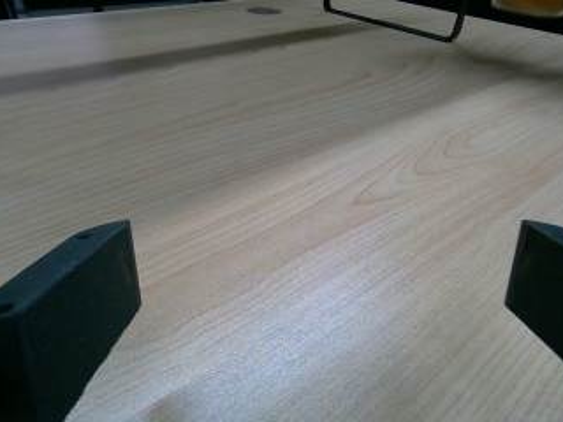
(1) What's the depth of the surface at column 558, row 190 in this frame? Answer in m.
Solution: 0.251 meters
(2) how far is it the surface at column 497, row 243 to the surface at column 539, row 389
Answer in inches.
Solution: 3.3 inches
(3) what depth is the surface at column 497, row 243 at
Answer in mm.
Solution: 205 millimeters
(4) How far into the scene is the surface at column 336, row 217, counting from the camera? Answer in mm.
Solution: 218 millimeters
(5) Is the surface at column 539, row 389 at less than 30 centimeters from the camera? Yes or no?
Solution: yes
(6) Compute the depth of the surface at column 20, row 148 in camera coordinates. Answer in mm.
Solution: 266 millimeters
